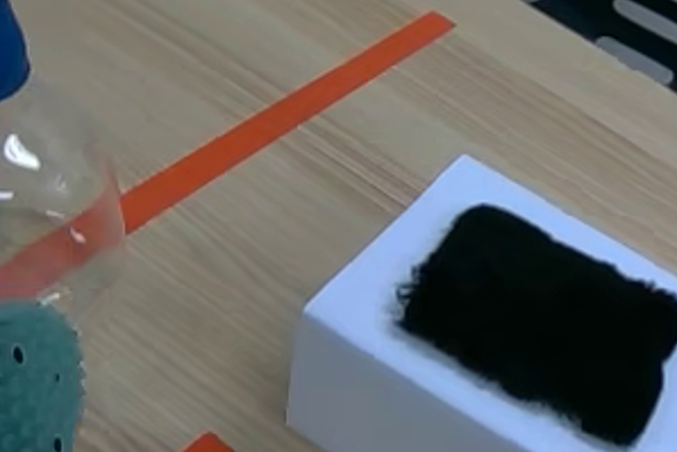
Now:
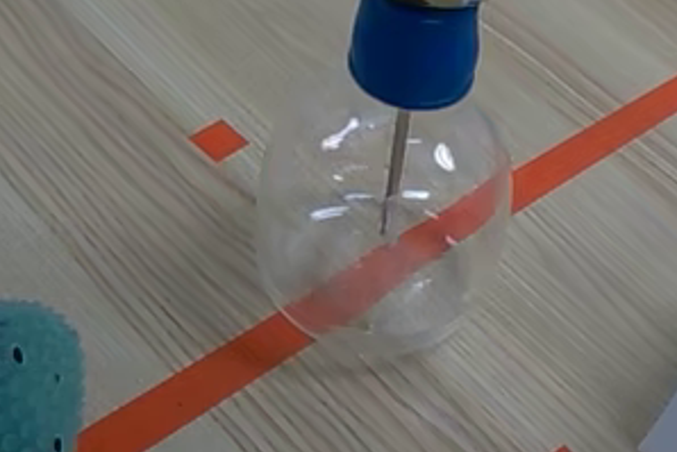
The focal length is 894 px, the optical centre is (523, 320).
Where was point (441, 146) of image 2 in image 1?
[12, 142]
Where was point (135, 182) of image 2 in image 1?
out of view
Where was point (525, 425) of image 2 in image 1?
[168, 417]
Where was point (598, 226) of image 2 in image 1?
[255, 214]
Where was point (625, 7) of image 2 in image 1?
[294, 0]
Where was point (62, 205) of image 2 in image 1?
out of view
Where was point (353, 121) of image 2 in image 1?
out of view
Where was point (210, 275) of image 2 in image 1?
out of view
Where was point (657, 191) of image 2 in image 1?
[319, 175]
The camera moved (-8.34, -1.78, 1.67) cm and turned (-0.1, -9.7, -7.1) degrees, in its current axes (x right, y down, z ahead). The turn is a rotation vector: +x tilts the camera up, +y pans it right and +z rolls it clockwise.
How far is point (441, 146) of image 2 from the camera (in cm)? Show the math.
Match in image 1: (12, 142)
Lens distortion: too large to triangulate
Estimated depth ~ 29.2 cm
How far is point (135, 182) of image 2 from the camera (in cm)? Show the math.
Match in image 1: out of view, so can't triangulate
Estimated depth ~ 37.8 cm
